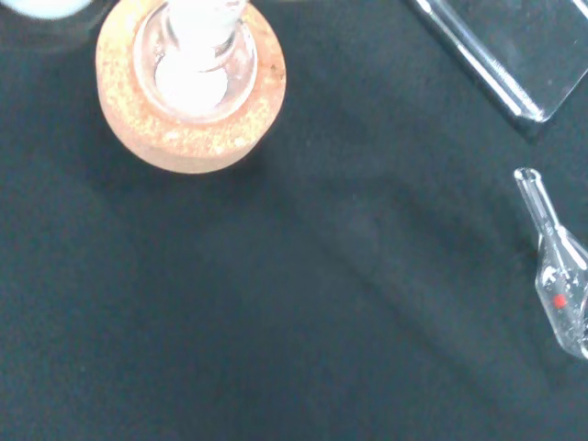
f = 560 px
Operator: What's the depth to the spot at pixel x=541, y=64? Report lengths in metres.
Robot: 0.332 meters
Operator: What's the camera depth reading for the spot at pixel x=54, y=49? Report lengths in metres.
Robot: 0.248 meters
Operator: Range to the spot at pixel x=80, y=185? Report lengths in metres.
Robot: 0.242 meters
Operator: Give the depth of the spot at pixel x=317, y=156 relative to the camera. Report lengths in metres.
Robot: 0.280 meters
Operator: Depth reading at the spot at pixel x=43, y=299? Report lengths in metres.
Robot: 0.231 meters
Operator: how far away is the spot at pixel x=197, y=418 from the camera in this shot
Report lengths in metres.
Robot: 0.241 meters
